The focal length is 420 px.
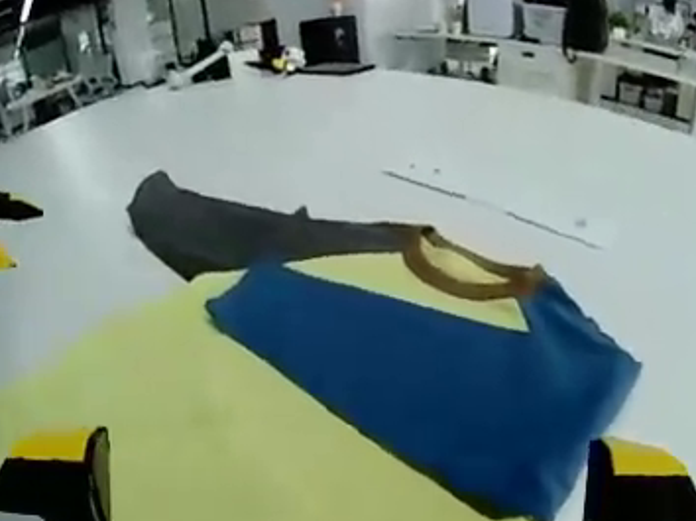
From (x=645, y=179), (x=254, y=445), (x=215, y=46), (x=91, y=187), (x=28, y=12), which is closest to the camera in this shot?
(x=254, y=445)

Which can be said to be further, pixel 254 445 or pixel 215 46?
pixel 215 46

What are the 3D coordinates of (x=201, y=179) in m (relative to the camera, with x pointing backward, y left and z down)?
(-0.579, 0.216, -0.118)

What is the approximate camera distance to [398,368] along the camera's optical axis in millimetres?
270

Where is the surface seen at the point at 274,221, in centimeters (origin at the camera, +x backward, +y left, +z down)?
(-44.6, 8.0, -4.2)

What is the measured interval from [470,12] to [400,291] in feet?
7.92

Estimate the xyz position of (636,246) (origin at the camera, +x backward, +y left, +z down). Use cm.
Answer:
(-36.1, -30.1, -1.1)

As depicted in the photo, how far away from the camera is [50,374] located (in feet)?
0.90

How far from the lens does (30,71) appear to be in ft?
13.27

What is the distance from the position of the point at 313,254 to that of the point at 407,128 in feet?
1.31

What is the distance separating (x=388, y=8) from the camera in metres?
2.61

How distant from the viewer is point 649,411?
0.695 feet

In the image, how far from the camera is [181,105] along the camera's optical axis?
42.49 inches

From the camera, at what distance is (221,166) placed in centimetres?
61.9

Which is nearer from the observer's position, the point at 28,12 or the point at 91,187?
the point at 91,187

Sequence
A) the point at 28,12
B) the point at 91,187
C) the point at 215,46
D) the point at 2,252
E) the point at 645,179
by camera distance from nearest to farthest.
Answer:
the point at 2,252 < the point at 645,179 < the point at 91,187 < the point at 215,46 < the point at 28,12

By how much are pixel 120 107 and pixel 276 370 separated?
1.37m

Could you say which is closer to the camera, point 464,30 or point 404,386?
point 404,386

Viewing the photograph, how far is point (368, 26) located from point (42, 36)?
4814 millimetres

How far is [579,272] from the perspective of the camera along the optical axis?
34.0cm

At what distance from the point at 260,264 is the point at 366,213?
5.44 inches

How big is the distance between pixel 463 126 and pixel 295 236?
1.408 feet

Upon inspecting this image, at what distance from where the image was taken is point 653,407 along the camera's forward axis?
21.3cm
